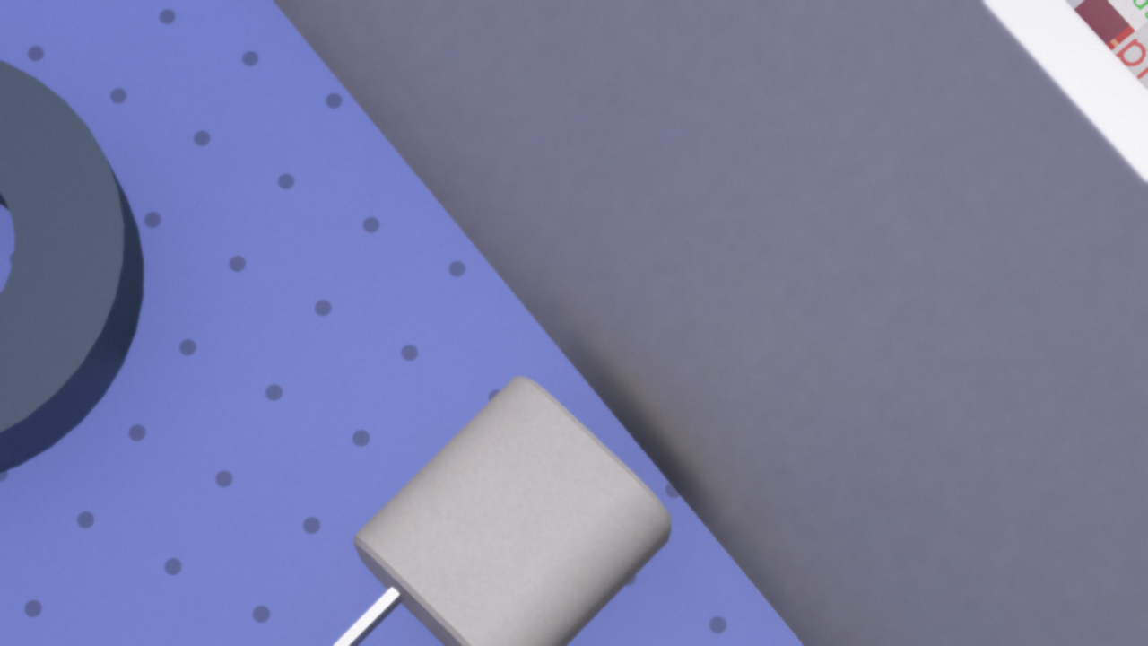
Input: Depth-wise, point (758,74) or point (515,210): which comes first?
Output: point (758,74)
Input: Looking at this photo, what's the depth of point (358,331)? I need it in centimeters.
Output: about 38.9 centimeters
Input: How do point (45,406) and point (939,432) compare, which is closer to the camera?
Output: point (939,432)
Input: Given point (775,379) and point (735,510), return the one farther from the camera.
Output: point (735,510)
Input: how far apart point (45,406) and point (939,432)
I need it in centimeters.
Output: about 16.9 centimeters
